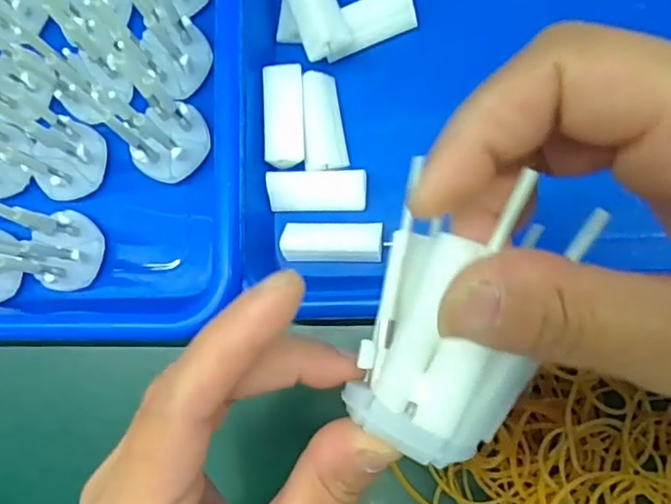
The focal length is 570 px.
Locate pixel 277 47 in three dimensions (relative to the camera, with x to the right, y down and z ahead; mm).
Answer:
(-30, -102, 295)

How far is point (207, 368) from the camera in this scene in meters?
0.127

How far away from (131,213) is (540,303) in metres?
0.226

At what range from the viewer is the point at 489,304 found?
0.372 ft

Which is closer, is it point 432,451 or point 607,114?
point 607,114

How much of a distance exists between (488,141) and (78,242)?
216mm

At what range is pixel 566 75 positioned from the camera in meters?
0.116

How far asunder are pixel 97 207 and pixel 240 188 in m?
0.084

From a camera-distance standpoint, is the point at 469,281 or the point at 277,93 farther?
the point at 277,93

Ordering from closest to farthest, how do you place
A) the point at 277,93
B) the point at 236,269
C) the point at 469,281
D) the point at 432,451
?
the point at 469,281
the point at 432,451
the point at 236,269
the point at 277,93

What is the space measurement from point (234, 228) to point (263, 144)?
4.5 cm

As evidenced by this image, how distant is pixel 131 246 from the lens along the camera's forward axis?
28.3 cm

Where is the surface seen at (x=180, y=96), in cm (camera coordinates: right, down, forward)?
(-7.7, -7.6, 28.2)

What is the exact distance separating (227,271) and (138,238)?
0.220ft

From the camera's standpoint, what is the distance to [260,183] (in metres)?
0.266

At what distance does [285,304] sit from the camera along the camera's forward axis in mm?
134

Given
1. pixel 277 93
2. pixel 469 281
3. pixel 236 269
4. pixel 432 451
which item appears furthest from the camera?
pixel 277 93

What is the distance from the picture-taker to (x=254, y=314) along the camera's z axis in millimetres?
130

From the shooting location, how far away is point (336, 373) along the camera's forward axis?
156 millimetres

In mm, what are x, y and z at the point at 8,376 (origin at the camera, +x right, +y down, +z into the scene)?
(-206, 78, 340)

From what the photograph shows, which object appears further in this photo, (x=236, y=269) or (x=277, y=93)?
(x=277, y=93)

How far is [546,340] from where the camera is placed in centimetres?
11.5
